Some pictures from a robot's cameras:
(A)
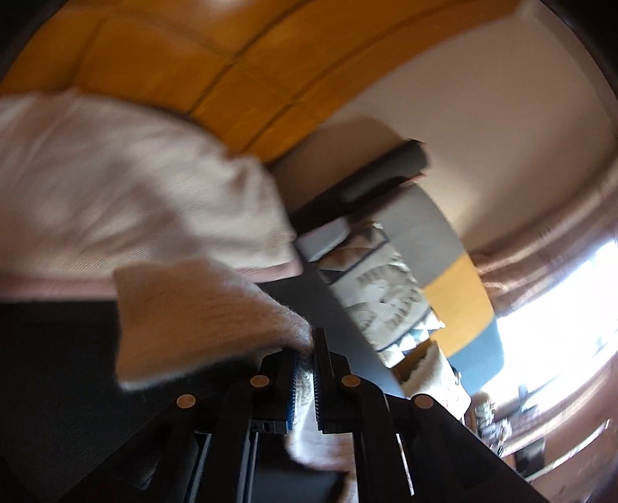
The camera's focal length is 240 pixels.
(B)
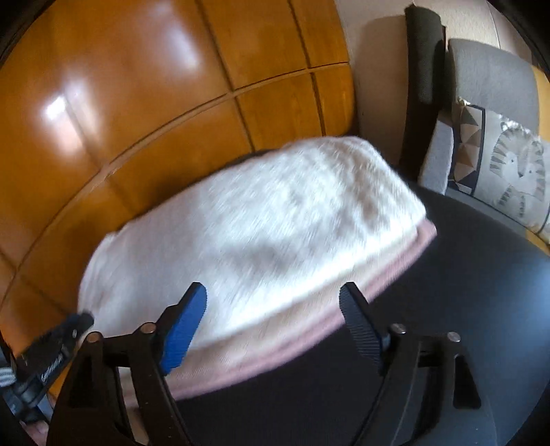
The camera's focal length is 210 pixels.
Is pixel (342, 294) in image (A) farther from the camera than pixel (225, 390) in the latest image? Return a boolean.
True
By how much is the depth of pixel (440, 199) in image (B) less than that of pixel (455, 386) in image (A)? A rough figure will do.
0.61 m
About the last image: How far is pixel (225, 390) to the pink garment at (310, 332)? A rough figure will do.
Roughly 0.10 m
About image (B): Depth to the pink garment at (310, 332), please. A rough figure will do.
Roughly 0.15 m
